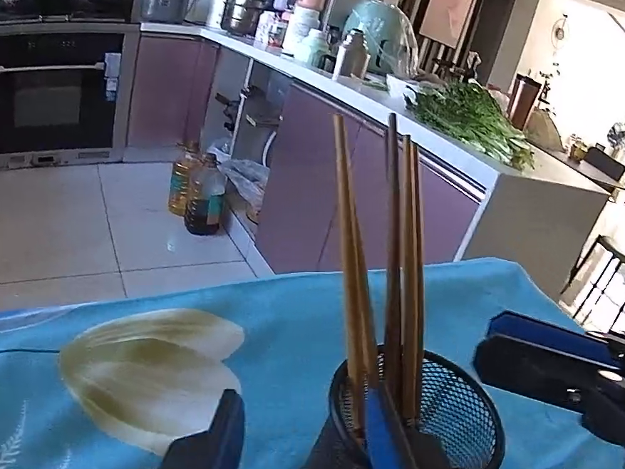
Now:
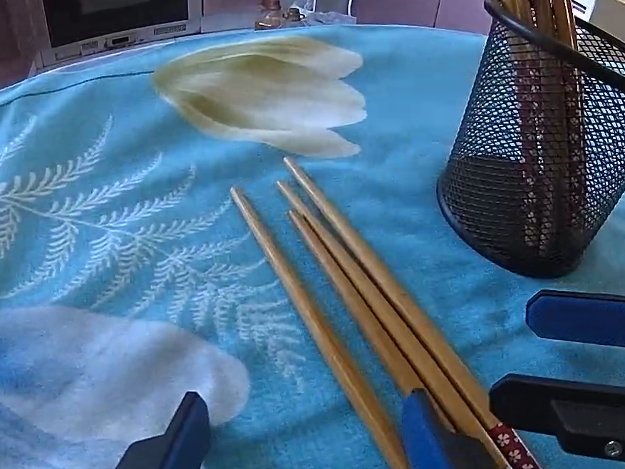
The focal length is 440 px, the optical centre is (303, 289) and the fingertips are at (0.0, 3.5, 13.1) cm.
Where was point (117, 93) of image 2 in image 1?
[30, 373]
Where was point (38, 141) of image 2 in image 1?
out of view
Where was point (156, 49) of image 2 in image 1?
[62, 313]
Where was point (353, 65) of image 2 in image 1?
[236, 344]
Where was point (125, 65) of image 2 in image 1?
[35, 336]
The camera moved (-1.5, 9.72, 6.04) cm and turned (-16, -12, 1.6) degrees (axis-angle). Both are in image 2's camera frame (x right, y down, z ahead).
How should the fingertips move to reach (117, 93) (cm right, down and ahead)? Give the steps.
In image 1: (30, 373)
Lens distortion: too large to triangulate
Depth by eye ≈ 21.5 cm
Right of the camera ≈ -10.5 cm
Down from the camera ≈ -11.1 cm
From the fingertips = (right, down, depth) − fingertips = (-10.5, -11.1, 21.5) − (0.0, 3.5, 13.1) = (-10.5, -14.6, 8.4) cm
Between the fingers? no
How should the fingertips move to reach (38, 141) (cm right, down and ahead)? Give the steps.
In image 1: out of view, so can't triangulate
Depth by eye ≈ 18.8 cm
Right of the camera ≈ -13.7 cm
Down from the camera ≈ -7.6 cm
From the fingertips = (right, down, depth) − fingertips = (-13.7, -7.6, 18.8) − (0.0, 3.5, 13.1) = (-13.7, -11.1, 5.7) cm
Between the fingers? no
